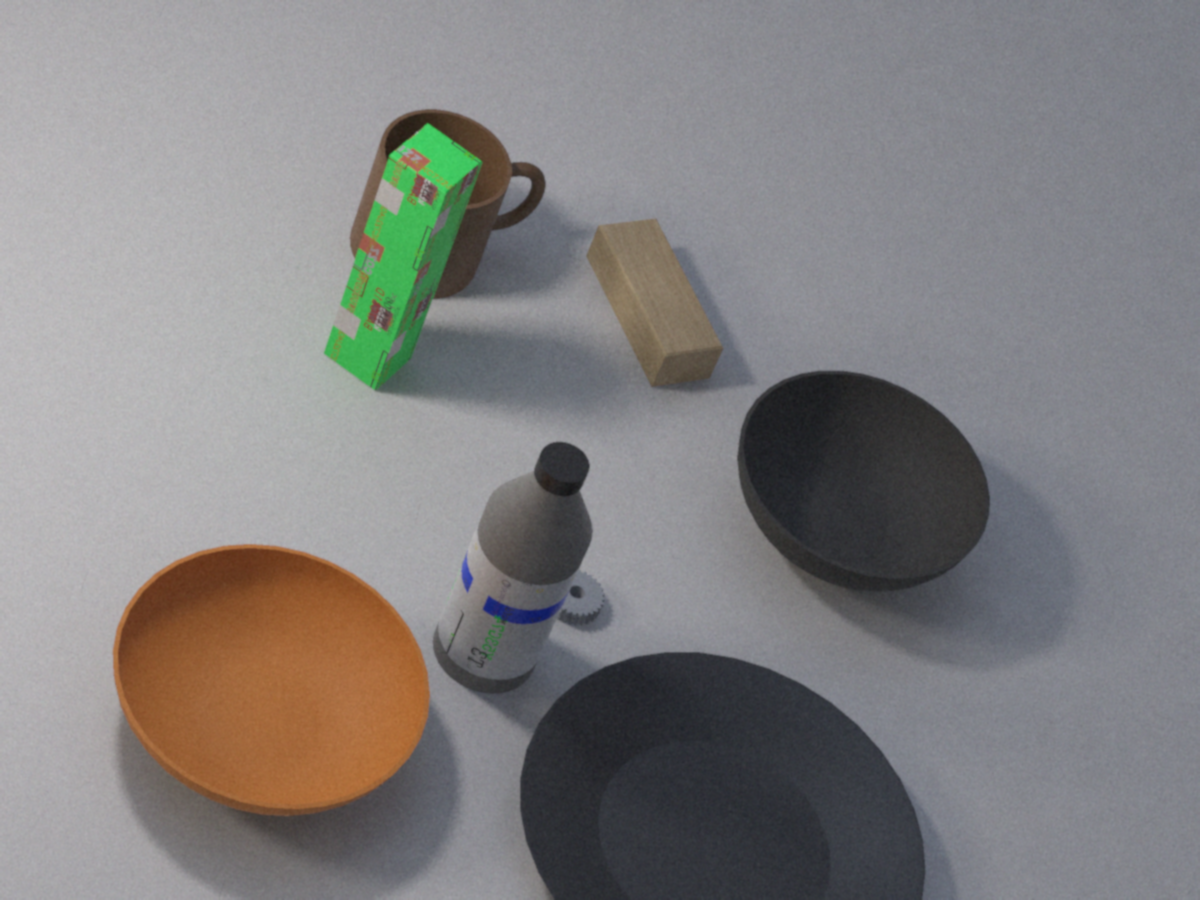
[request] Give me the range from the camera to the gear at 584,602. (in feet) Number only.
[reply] 7
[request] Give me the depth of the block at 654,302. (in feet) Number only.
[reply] 8
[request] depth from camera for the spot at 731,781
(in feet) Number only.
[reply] 7
